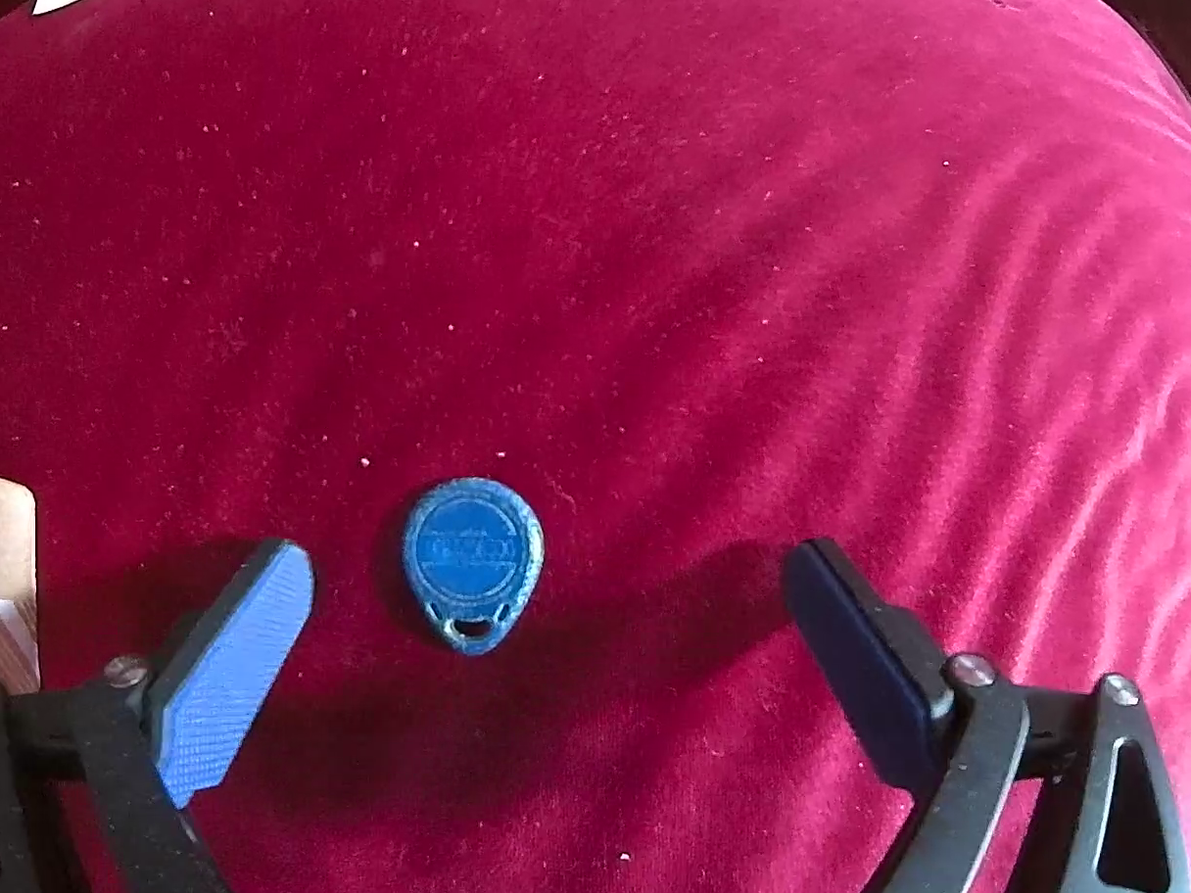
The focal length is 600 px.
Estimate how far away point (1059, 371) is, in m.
0.13
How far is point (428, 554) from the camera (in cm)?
10.8
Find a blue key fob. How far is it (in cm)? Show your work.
Location: (472, 539)
Edge pixels: (407, 522), (529, 598)
Size in the image = sqrt((529 - 407)^2 + (598 - 522)^2) = 144 px
Physical size: about 2.7 cm
Distance = focal length * physical size / size in the image = 600 * 2.7 / 144 = 11.2 cm
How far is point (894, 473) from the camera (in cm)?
11.7
